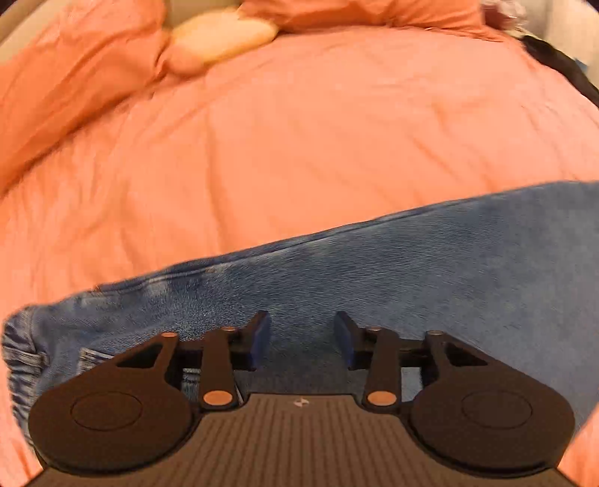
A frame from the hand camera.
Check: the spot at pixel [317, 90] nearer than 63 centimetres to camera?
Yes
